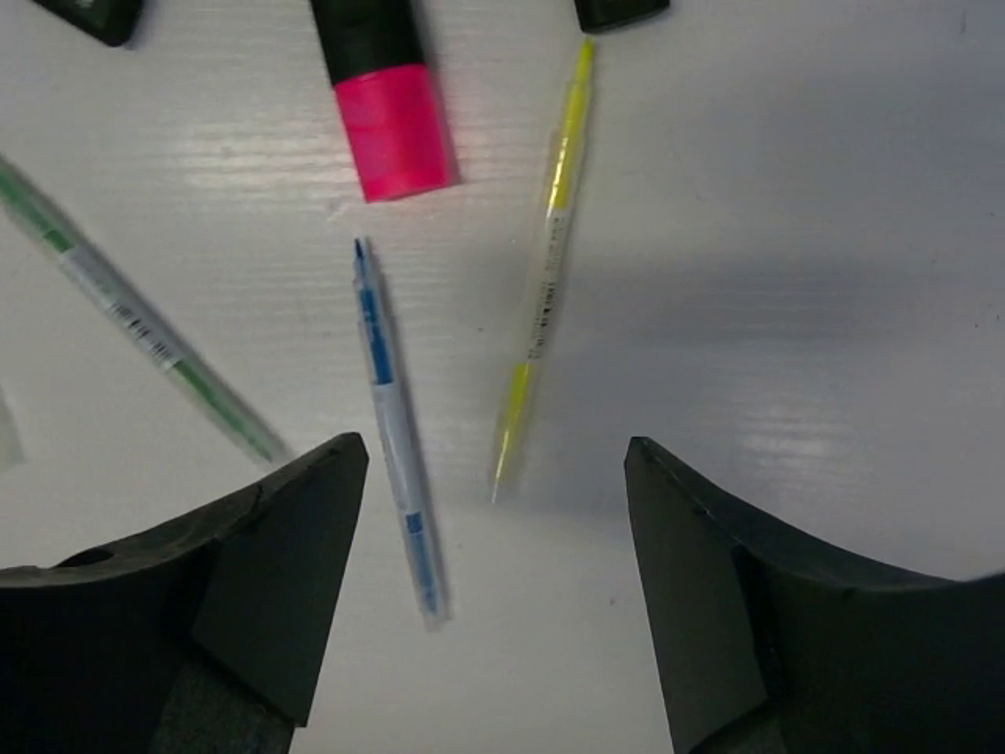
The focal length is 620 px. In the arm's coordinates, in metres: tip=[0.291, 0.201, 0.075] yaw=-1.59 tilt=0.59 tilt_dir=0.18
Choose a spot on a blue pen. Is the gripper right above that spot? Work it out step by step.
Blue pen: at (410, 490)
Where the gripper would land: (522, 381)
Offset right in the picture ≈ -0.039 m
Offset up in the picture ≈ -0.042 m
Picture right, in the arm's axes = (cos(yaw), sin(yaw)) = (cos(-1.59), sin(-1.59)) = (-0.019, -1.000)
Picture up, in the arm's axes = (-sin(yaw), cos(yaw)) = (1.000, -0.019)
Move = offset right × picture right + offset up × picture up = -0.039 × (-0.019, -1.000) + (-0.042) × (1.000, -0.019) = (-0.041, 0.040) m
Target = tip + move = (0.291, 0.201) + (-0.041, 0.040) = (0.250, 0.241) m
Length of the move = √((-0.041)² + 0.040²) = 0.057 m
Lined up (within 0.02 m)? 0.057 ≥ 0.02, so no
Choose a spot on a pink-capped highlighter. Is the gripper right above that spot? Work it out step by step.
Pink-capped highlighter: at (385, 93)
Where the gripper would land: (522, 381)
Offset right in the picture ≈ -0.035 m
Offset up in the picture ≈ 0.085 m
Picture right, in the arm's axes = (cos(yaw), sin(yaw)) = (cos(-1.59), sin(-1.59)) = (-0.019, -1.000)
Picture up, in the arm's axes = (-sin(yaw), cos(yaw)) = (1.000, -0.019)
Move = offset right × picture right + offset up × picture up = -0.035 × (-0.019, -1.000) + 0.085 × (1.000, -0.019) = (0.086, 0.033) m
Target = tip + move = (0.291, 0.201) + (0.086, 0.033) = (0.377, 0.234) m
Length of the move = √(0.086² + 0.033²) = 0.092 m
Lined up (within 0.02 m)? 0.092 ≥ 0.02, so no
